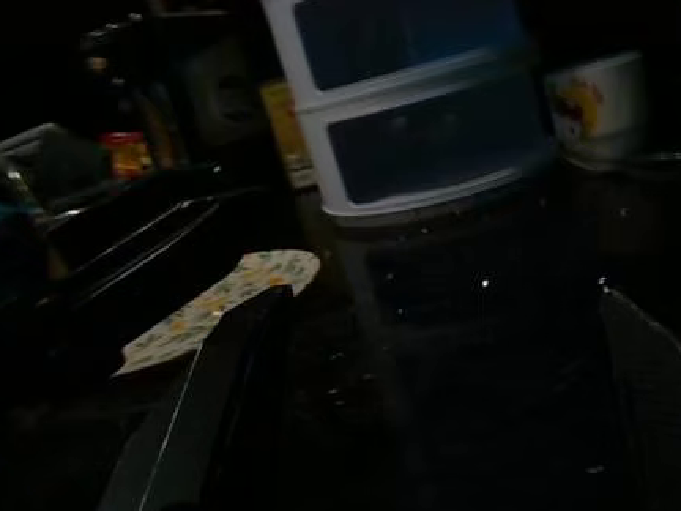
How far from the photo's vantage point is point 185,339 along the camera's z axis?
375 mm

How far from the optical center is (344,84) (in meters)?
0.52

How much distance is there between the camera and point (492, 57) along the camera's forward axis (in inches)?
18.75

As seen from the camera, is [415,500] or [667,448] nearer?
[667,448]

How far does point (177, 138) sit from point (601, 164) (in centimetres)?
50.1

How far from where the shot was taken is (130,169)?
111.3cm

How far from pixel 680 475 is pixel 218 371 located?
0.06 m

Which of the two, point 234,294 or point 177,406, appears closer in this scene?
point 177,406

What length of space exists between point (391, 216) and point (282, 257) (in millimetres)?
96

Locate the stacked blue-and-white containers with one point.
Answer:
(396,33)

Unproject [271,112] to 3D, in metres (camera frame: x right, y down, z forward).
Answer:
(-0.085, -0.179, 0.805)

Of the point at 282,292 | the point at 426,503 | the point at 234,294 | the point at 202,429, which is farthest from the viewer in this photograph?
the point at 234,294

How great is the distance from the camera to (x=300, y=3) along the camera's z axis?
0.50 metres

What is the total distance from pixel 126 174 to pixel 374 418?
97.7 cm

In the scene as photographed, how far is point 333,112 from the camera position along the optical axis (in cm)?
52.1

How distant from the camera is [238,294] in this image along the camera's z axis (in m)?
0.44

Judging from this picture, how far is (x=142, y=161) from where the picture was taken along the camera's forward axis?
43.14 inches

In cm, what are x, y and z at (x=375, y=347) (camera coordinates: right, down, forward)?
(1.7, 4.2, 29.8)
